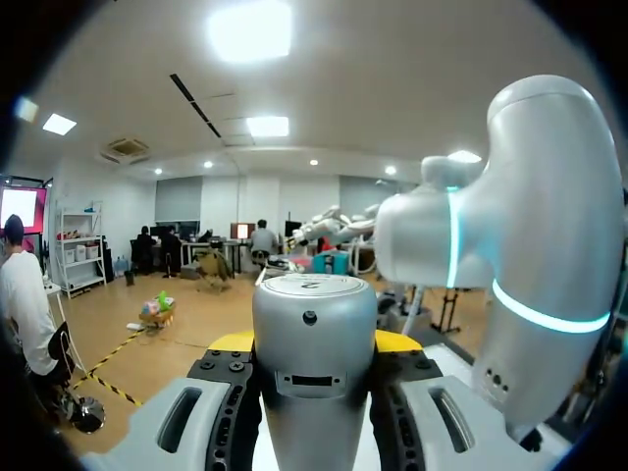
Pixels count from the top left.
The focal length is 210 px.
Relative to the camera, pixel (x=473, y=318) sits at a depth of 206 centimetres.
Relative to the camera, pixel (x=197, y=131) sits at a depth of 250 centimetres.
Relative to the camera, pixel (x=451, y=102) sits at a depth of 165 centimetres.
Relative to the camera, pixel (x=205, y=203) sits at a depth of 441 centimetres.
